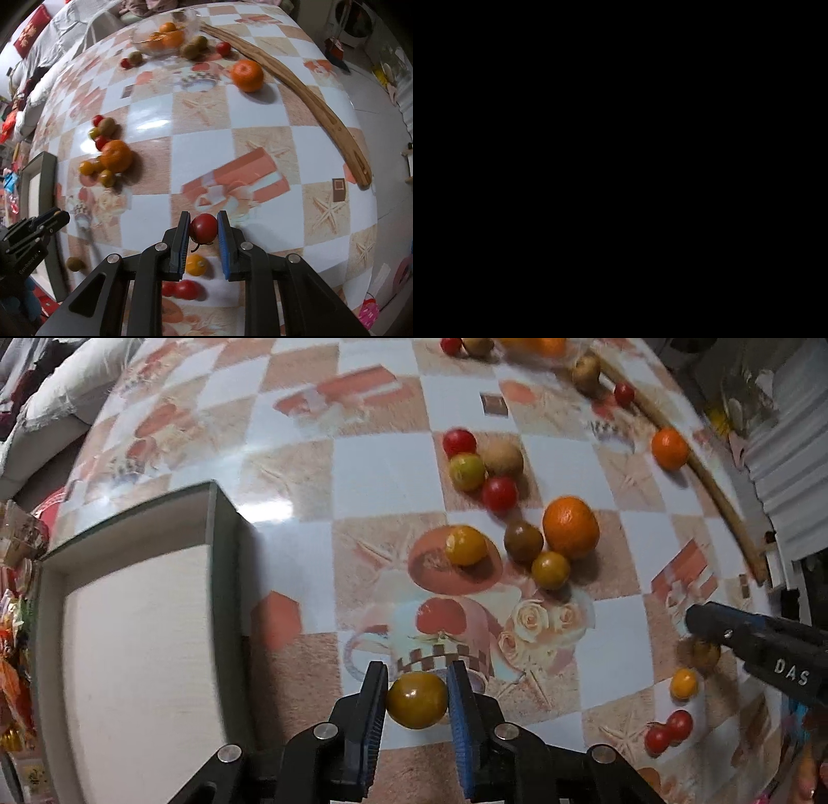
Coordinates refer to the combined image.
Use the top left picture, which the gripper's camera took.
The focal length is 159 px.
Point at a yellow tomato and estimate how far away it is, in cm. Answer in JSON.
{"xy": [196, 264], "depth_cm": 12.6}
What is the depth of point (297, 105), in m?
0.151
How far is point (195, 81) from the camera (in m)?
0.181
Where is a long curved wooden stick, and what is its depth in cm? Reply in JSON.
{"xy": [304, 95], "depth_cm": 14.0}
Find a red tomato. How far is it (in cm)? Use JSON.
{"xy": [204, 228], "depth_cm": 11.2}
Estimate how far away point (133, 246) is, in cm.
15.6
